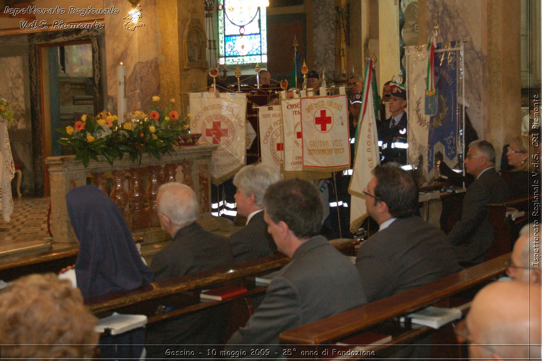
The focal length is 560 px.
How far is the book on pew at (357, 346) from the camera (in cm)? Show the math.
Edge pixels: (322, 358), (391, 335)
True size ≈ 29.0 cm
Size in pixels = √((391 - 322)² + (358 - 335)²) = 73 px
Depth = focal length · true size / size in pixels = 560 · 29.0 / 73 = 222.5 cm
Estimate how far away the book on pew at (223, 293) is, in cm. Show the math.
Edge pixels: (200, 298), (246, 288)
True size ≈ 24.6 cm
Size in pixels = √((246 - 200)² + (298 - 288)²) = 47 px
Depth = focal length · true size / size in pixels = 560 · 24.6 / 47 = 293.1 cm
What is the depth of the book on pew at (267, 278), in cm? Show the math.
Edge pixels: (255, 280), (279, 272)
True size ≈ 14.7 cm
Size in pixels = √((279 - 255)² + (280 - 272)²) = 25 px
Depth = focal length · true size / size in pixels = 560 · 14.7 / 25 = 329.3 cm
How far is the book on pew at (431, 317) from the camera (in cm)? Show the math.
Edge pixels: (408, 315), (459, 318)
True size ≈ 23.2 cm
Size in pixels = √((459 - 408)² + (318 - 315)²) = 51 px
Depth = focal length · true size / size in pixels = 560 · 23.2 / 51 = 254.7 cm
